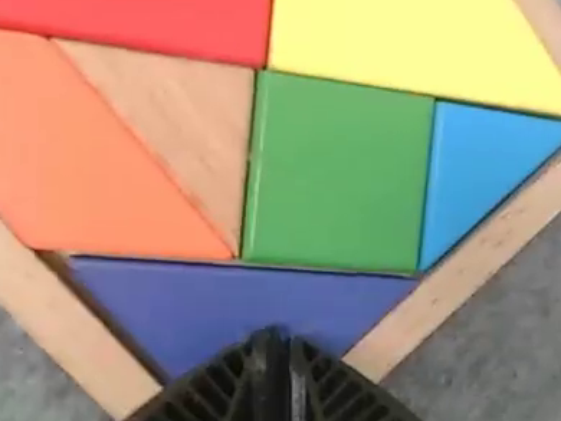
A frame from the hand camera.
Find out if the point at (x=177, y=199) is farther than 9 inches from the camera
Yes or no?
no
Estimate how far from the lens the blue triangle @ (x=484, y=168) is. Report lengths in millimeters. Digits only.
131
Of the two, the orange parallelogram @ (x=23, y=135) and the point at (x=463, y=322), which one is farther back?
point at (x=463, y=322)
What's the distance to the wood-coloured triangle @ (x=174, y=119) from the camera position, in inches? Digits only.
4.6
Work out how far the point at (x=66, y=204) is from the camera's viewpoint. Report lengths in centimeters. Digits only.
11.2
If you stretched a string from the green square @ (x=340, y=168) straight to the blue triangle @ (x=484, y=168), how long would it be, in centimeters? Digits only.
3.1
